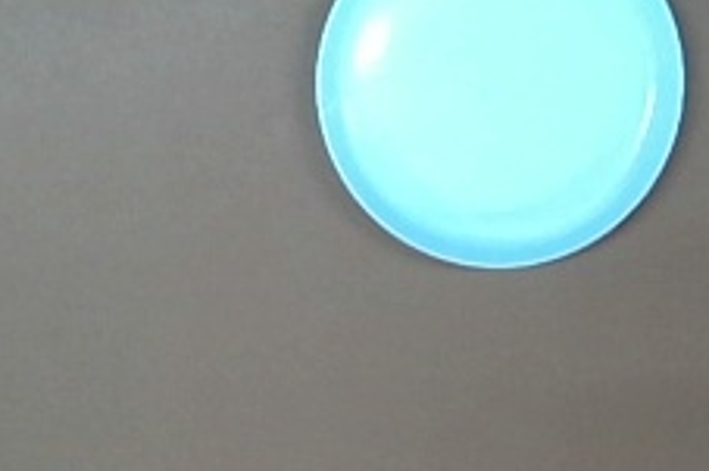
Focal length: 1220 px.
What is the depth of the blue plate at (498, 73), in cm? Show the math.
True span ≈ 18.5 cm
Edge pixels: (317, 82), (682, 82)
Apparent span = 682 - 317 = 365 px
Distance from the camera = focal length * true span / apparent span = 1220 * 18.5 / 365 = 61.8 cm
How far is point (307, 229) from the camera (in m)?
0.646
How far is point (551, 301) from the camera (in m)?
0.647
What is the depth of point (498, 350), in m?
0.652
